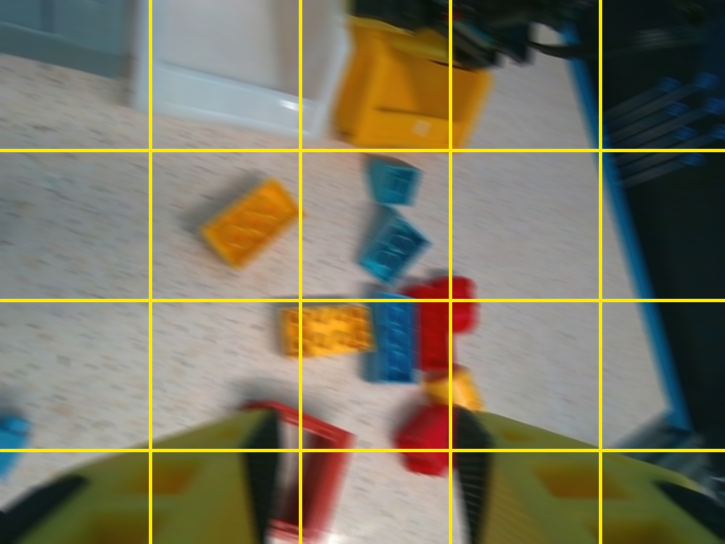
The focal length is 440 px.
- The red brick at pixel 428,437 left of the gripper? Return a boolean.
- False
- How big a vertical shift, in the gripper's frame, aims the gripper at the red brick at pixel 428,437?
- Down 16.4 centimetres.
